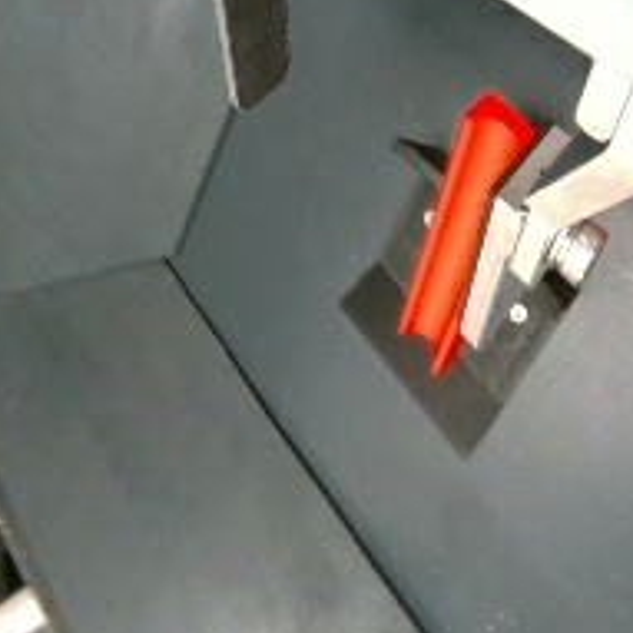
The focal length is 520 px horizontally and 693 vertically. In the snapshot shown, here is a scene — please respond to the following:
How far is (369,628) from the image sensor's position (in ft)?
1.327

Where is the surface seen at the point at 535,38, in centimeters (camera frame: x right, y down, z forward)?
(14.1, -13.5, 32.0)

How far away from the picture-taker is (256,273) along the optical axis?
18.28 inches

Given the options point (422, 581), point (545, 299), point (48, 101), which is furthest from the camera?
point (48, 101)

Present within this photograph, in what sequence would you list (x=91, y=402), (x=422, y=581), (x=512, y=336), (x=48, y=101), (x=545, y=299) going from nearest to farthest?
(x=545, y=299) < (x=512, y=336) < (x=422, y=581) < (x=48, y=101) < (x=91, y=402)

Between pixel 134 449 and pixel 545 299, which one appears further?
pixel 134 449

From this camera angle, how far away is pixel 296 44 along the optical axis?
0.415 metres

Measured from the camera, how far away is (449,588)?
1.298ft

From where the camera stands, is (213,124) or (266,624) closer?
(266,624)

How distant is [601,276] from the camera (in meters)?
0.316

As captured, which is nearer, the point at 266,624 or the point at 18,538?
the point at 266,624

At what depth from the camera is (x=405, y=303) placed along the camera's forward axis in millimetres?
344

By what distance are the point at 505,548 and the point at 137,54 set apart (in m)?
0.408

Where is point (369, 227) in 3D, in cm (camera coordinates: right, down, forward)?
(4.1, -5.2, 39.8)

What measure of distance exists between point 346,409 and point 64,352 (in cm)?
26.8

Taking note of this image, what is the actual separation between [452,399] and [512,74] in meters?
0.167

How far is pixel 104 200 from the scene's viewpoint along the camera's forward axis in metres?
0.479

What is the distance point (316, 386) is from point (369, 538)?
0.338 feet

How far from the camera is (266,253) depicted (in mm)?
455

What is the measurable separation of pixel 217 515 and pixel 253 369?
3.92 inches

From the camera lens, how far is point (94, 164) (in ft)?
1.524

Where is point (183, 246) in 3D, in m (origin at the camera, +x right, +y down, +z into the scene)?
(-0.130, -0.052, 0.512)

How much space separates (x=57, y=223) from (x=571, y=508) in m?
0.464
